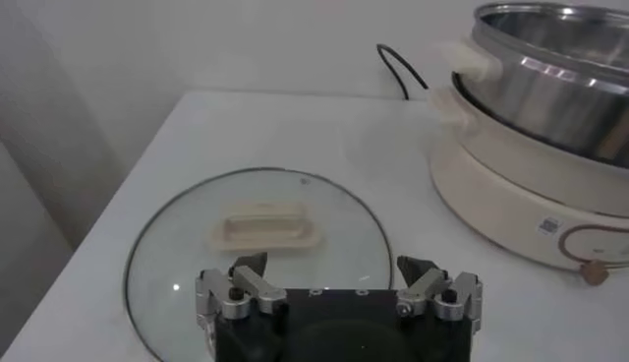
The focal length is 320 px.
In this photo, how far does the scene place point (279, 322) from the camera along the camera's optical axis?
13.8 cm

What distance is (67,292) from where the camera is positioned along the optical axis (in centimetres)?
31.4

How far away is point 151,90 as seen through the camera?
0.645m

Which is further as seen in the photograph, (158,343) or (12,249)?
(12,249)

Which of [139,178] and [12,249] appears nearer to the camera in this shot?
[139,178]

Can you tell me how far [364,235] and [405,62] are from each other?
31.2 cm

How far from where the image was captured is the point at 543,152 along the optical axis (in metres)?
0.305

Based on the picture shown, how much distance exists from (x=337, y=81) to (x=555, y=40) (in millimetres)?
355

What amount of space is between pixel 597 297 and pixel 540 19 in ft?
1.159

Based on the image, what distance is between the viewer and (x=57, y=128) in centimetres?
68.5

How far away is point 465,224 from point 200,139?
1.356 ft

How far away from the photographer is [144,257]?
34.1 cm

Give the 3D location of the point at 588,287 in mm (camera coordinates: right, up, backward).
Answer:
(302, -116, -355)

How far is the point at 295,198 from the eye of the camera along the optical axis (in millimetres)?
424

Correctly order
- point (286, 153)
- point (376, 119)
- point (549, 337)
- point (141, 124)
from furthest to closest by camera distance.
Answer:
point (141, 124) > point (376, 119) > point (286, 153) > point (549, 337)

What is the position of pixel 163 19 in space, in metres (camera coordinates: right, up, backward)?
(-0.269, 0.287, -0.564)

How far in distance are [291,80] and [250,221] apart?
1.329 feet

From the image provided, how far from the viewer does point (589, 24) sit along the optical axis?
42.7 centimetres

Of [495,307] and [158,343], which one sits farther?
[495,307]

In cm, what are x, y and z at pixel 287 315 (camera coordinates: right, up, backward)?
(-1.3, -5.8, -14.2)

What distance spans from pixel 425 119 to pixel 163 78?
0.516 meters

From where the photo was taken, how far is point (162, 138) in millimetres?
520

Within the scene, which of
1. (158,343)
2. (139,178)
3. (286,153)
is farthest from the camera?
(286,153)
